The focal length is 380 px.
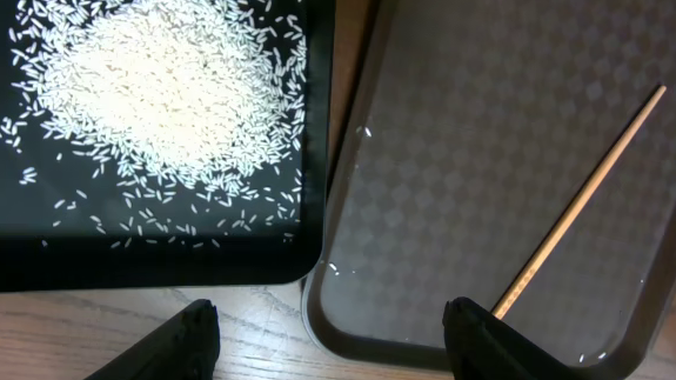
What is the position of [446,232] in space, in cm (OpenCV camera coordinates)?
(7.8, 3.1, 28.0)

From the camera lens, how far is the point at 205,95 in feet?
0.748

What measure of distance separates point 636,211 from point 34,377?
45.6cm

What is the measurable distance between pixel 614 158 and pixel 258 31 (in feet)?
0.915

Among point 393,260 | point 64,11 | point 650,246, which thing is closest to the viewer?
point 64,11

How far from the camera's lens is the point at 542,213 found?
0.293 metres

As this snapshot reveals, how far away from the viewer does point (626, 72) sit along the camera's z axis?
0.283 metres

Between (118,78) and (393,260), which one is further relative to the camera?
(393,260)

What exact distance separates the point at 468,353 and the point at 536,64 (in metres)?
0.249

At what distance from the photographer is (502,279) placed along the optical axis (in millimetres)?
298

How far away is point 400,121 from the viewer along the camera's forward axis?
25.7cm

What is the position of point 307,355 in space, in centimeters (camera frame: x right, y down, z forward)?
(-2.2, 12.1, 27.9)

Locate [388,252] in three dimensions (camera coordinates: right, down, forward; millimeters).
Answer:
(36, 44, 274)

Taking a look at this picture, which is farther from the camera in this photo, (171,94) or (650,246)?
(650,246)

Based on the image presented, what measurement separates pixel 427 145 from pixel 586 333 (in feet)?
0.717

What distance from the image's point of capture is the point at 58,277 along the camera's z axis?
207 mm

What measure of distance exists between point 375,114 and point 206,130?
0.356 ft

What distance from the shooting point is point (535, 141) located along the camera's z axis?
0.280 meters

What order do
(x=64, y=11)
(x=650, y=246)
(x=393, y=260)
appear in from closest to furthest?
(x=64, y=11) → (x=393, y=260) → (x=650, y=246)

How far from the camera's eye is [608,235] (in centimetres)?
30.9

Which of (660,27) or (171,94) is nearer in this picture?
(171,94)

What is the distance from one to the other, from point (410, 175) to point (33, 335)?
268 millimetres

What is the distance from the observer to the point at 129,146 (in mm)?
225
